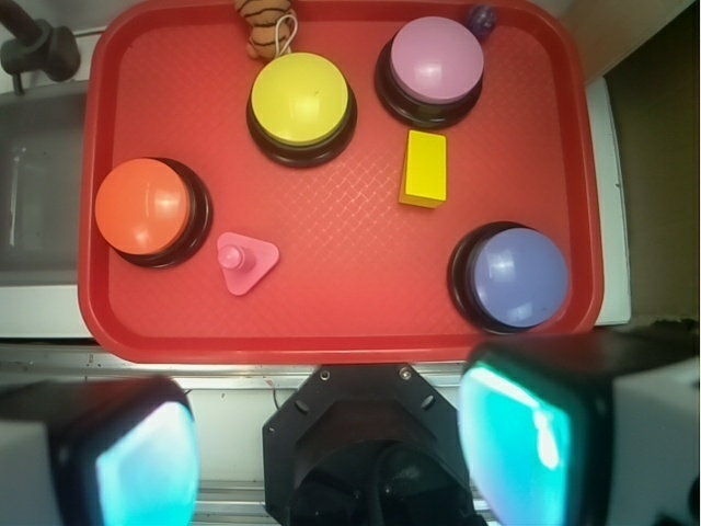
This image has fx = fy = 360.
Point to a purple button.
Answer:
<515, 276>
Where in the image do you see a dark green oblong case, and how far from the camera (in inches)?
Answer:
No dark green oblong case visible
